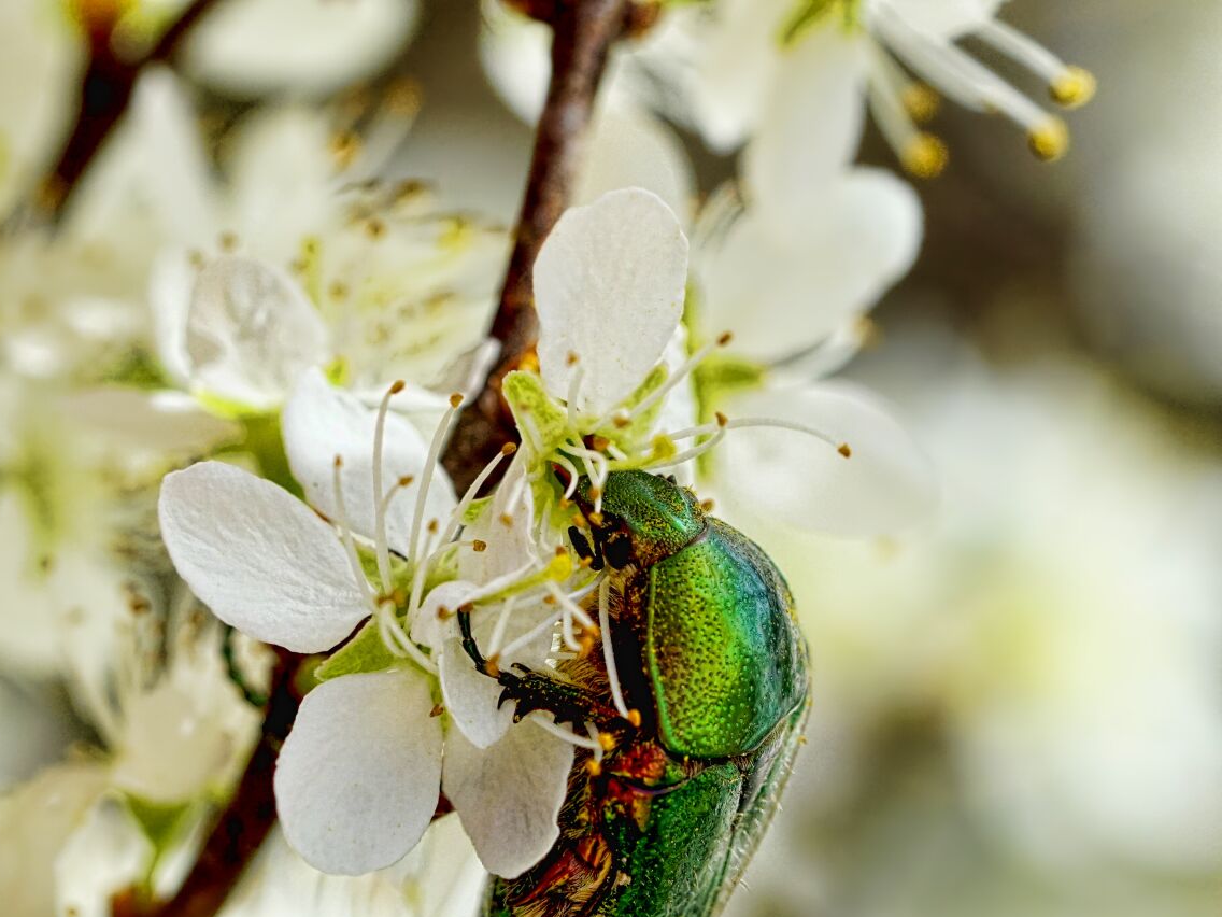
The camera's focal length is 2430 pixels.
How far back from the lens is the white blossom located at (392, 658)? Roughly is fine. Approx. 7 cm.
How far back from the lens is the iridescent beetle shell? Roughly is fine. Approx. 7 cm.
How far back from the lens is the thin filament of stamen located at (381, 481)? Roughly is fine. Approx. 7 cm.
